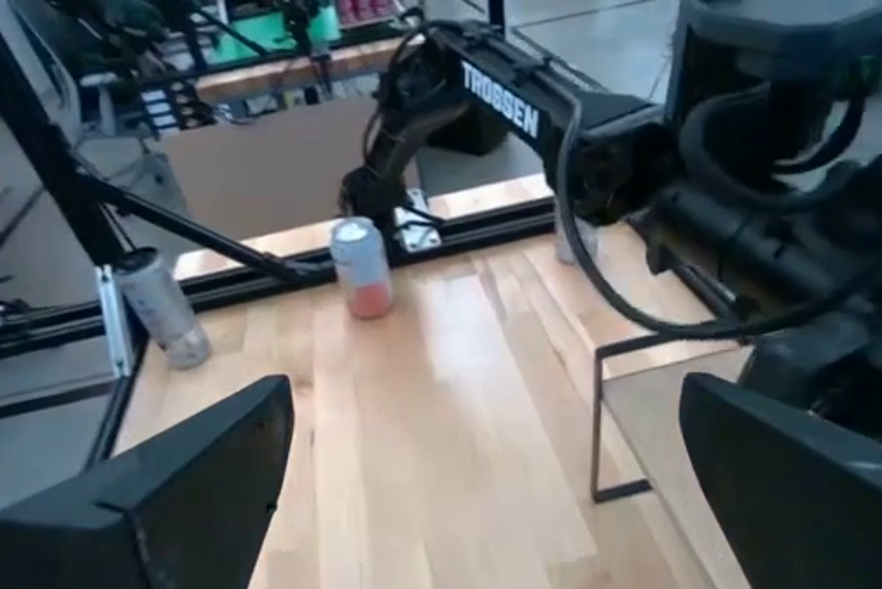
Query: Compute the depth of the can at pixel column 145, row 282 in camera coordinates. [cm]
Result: 64 centimeters
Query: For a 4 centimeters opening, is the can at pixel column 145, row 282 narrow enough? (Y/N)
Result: N
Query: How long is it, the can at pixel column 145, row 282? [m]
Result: 0.16 meters
